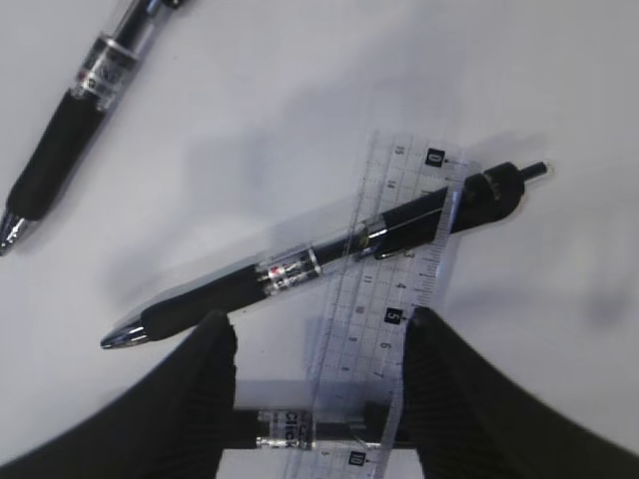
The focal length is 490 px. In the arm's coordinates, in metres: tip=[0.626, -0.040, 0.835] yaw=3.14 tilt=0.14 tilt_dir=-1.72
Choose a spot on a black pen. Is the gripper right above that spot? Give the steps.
Black pen: at (121, 47)
Where the gripper would land: (312, 274)
Offset right in the picture ≈ -0.052 m
Offset up in the picture ≈ 0.065 m
Picture right, in the arm's axes = (cos(yaw), sin(yaw)) = (cos(3.14), sin(3.14)) = (-1.000, 0.002)
Picture up, in the arm's axes = (-sin(yaw), cos(yaw)) = (-0.002, -1.000)
Move = offset right × picture right + offset up × picture up = -0.052 × (-1.000, 0.002) + 0.065 × (-0.002, -1.000) = (0.052, -0.065) m
Target = tip + move = (0.626, -0.040) + (0.052, -0.065) = (0.678, -0.105) m
Distance to move = √(0.052² + (-0.065)²) = 0.083 m
Lined up (within 0.02 m)? 0.083 ≥ 0.02, so no
